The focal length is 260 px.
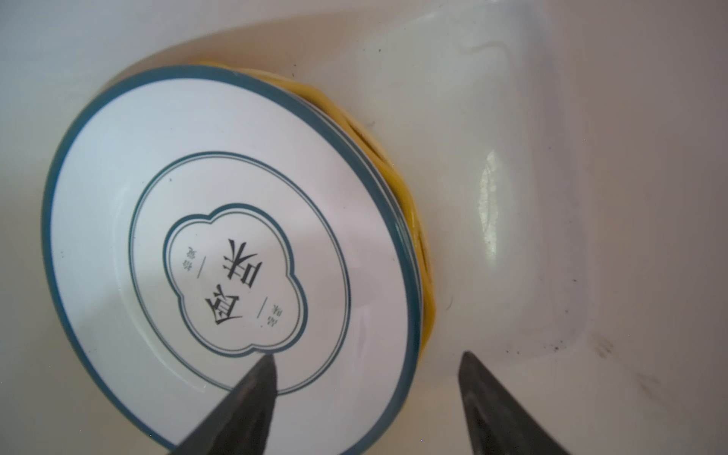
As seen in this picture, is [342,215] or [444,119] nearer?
[342,215]

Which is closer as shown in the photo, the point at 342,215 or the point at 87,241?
the point at 342,215

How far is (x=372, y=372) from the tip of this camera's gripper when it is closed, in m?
0.022

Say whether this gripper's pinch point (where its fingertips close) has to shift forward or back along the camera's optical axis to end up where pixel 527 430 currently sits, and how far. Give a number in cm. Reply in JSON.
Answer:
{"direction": "back", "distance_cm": 3.5}

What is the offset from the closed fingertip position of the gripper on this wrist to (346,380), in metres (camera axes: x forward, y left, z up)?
(0.024, 0.008, -0.018)

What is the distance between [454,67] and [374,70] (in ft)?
0.125

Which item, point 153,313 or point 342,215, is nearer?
point 342,215

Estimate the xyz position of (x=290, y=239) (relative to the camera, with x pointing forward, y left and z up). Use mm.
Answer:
(114, 34, -7)

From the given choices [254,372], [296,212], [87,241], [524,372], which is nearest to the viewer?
[254,372]

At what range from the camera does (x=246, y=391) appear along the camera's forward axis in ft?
0.263

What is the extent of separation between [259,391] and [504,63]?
0.532 feet

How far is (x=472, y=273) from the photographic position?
14.4 cm

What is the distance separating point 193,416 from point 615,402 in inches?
9.62

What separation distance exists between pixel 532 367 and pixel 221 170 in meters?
0.196

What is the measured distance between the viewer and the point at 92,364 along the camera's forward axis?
149mm

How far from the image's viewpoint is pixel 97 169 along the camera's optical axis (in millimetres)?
121

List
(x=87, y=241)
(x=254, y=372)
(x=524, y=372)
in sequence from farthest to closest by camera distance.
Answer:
(x=524, y=372) > (x=87, y=241) > (x=254, y=372)

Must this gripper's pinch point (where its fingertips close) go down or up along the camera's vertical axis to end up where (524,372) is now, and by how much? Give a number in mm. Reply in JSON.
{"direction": "down", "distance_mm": 35}

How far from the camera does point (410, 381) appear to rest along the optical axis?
0.107m

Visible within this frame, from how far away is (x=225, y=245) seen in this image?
123mm

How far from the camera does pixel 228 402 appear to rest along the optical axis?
7.3 cm

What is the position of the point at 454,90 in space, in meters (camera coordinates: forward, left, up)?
(0.124, -0.043, 0.060)

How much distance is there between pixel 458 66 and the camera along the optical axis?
0.122 metres

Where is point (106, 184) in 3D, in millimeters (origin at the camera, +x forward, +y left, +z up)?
(124, 126, 17)

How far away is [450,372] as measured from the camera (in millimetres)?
160

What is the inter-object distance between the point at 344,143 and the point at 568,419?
202 mm
